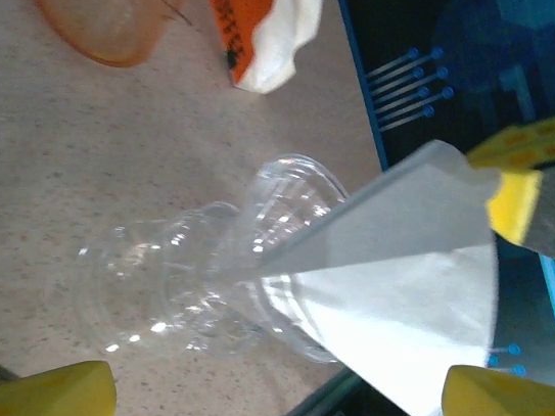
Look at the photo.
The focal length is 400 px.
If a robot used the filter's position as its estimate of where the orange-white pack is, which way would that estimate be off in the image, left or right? right
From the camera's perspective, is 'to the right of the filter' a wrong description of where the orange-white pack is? yes
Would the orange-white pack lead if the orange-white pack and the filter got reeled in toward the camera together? no
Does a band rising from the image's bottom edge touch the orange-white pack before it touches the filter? no
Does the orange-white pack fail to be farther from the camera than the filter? no
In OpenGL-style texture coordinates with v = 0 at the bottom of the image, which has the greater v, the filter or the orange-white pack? the orange-white pack
